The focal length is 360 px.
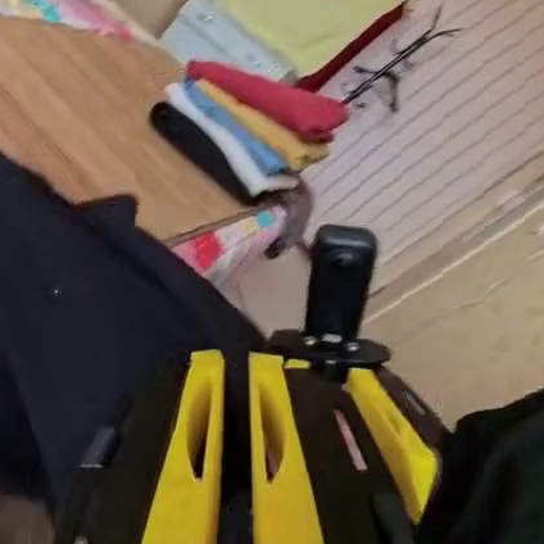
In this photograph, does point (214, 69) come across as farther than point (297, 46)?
No

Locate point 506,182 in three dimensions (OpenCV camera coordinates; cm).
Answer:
(191.4, -82.3, 267.1)

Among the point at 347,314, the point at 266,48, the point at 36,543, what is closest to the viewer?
the point at 347,314

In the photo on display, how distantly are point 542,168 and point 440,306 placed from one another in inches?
75.22

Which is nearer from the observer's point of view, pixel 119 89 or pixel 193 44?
pixel 119 89

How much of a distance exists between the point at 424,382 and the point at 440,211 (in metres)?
2.020

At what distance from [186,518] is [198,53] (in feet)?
9.753

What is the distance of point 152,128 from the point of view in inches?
36.21

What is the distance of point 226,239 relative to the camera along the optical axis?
82.8 cm

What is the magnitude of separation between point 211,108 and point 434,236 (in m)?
2.517

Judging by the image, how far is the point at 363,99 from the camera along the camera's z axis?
2.687 meters

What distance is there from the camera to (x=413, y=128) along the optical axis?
2702 mm

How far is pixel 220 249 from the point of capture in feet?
2.589

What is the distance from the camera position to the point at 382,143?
278.8 centimetres

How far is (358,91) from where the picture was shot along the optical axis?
2.569 metres

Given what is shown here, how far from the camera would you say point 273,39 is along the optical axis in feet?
7.928

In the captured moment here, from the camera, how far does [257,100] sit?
942 mm

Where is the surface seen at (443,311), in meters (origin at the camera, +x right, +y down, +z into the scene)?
(0.858, 0.164, 1.706)

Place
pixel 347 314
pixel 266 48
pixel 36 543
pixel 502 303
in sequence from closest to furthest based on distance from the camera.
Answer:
pixel 347 314, pixel 36 543, pixel 502 303, pixel 266 48

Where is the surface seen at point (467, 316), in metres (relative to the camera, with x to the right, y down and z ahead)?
(0.886, 0.163, 1.509)

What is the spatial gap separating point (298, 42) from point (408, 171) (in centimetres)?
128.2

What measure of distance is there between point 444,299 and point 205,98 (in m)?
1.503

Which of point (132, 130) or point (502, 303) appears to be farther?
point (502, 303)
